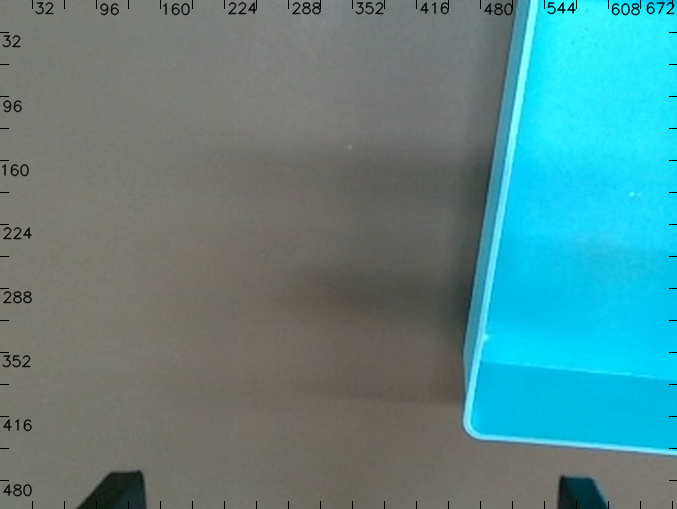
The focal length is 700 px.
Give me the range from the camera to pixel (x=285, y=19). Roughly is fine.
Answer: around 50 centimeters
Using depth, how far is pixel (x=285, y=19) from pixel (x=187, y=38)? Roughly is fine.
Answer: around 7 centimeters
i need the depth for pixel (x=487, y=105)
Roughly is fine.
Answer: around 50 centimeters
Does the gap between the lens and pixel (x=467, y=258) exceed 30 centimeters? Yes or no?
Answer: yes
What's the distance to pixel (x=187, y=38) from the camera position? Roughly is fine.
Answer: around 51 centimeters
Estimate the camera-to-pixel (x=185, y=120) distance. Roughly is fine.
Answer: around 52 centimeters
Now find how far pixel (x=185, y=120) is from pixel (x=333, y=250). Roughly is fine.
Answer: around 15 centimeters
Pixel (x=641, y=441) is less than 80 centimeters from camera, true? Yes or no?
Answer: yes
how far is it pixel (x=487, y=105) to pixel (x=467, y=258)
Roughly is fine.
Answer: around 12 centimeters
